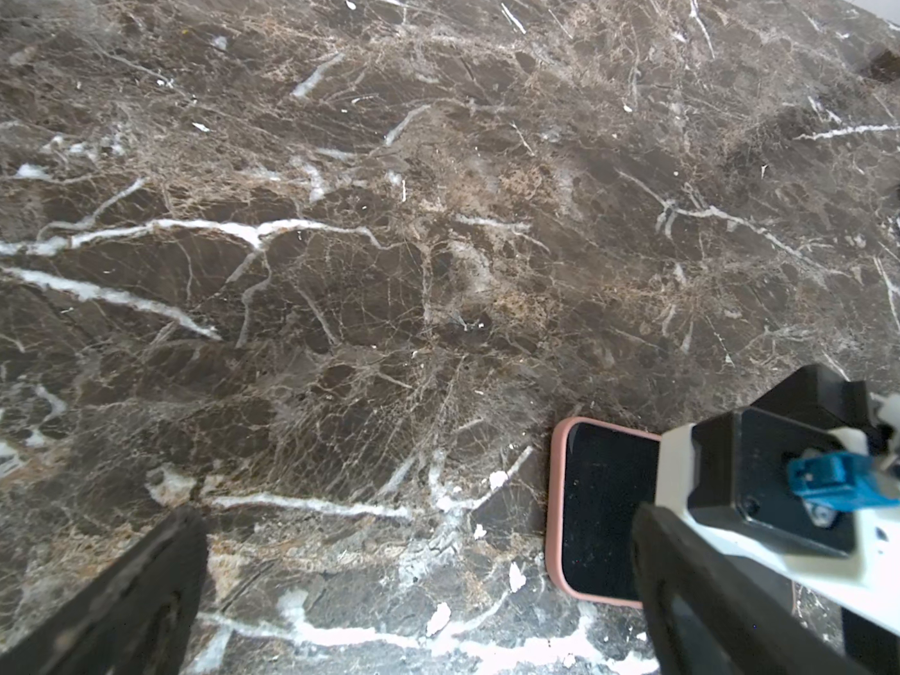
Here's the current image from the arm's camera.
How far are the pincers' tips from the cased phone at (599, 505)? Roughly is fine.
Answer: 15 cm, roughly.
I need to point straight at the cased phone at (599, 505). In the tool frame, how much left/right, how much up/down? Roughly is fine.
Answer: It's 9 cm right and 9 cm down.
